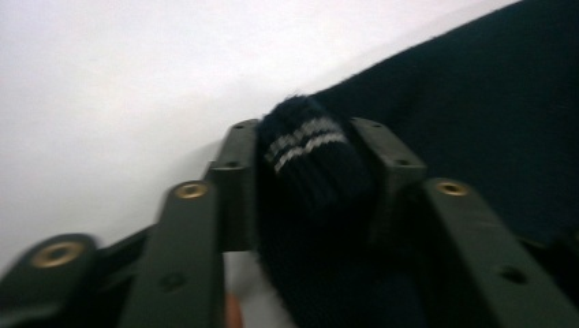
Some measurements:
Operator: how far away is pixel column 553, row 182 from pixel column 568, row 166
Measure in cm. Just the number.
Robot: 1.7
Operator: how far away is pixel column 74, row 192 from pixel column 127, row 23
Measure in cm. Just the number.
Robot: 7.6
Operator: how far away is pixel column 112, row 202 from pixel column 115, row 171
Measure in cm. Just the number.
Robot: 1.1
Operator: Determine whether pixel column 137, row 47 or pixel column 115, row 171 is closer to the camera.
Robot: pixel column 115, row 171
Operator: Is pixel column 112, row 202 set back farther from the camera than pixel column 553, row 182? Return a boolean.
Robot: false
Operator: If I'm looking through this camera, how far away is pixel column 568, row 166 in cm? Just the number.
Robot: 13.9
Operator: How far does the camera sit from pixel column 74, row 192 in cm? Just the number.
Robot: 9.1
